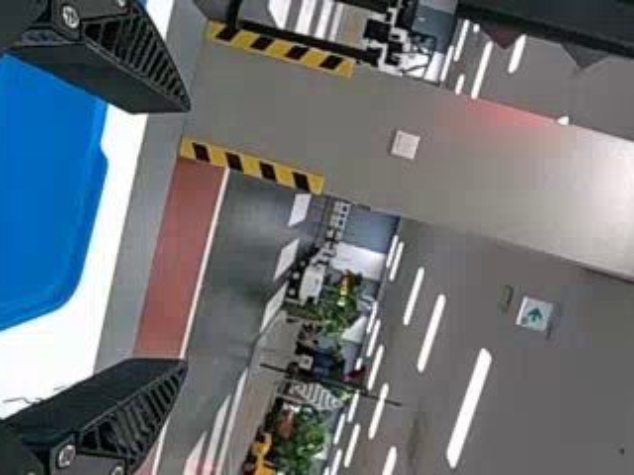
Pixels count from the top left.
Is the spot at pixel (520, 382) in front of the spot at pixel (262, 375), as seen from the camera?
Yes.
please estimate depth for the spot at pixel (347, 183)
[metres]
2.27 m.
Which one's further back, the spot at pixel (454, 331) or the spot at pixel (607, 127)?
The spot at pixel (454, 331).
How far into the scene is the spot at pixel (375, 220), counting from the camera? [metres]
13.77 m.
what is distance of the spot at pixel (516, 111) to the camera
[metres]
2.14 m.
